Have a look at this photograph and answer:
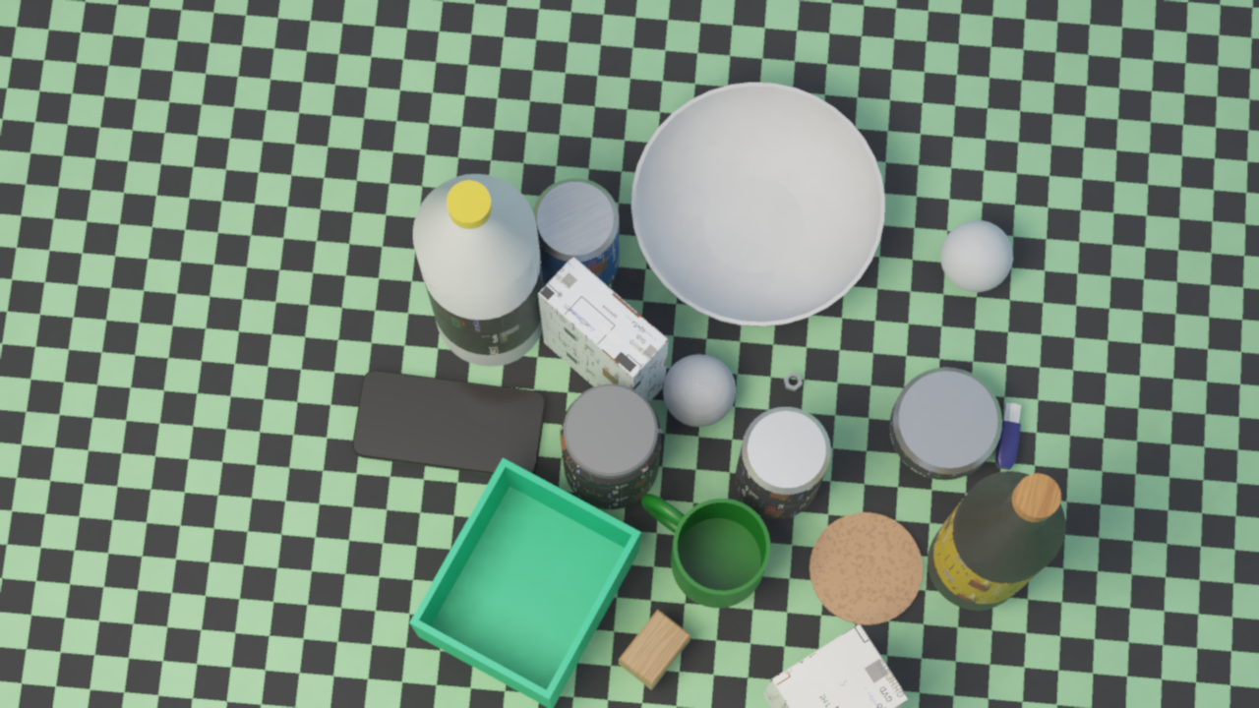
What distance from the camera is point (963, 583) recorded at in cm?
187.7

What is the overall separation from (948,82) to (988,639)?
456 mm

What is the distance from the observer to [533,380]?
6.586 feet

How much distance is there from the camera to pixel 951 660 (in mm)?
1958

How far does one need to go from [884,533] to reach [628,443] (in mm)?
246

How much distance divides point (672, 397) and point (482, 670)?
25.5cm

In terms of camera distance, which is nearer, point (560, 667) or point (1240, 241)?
point (560, 667)

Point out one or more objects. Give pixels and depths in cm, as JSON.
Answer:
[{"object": "ball", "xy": [977, 256], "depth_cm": 197.4}, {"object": "mug", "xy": [714, 549], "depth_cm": 197.3}]

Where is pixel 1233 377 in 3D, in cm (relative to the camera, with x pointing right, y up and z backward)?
(48.0, -1.8, -201.0)

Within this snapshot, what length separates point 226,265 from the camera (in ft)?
6.65

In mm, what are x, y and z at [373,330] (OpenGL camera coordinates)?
(-204, 18, -2016)

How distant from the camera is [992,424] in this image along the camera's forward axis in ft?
6.45

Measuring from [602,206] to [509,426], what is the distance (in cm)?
20.0

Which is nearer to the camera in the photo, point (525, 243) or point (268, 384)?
point (525, 243)

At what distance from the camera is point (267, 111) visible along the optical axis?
205.7 cm

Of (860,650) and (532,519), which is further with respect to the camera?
(532,519)

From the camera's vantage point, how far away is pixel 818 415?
2.00 meters

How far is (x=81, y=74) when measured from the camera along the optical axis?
6.771 feet
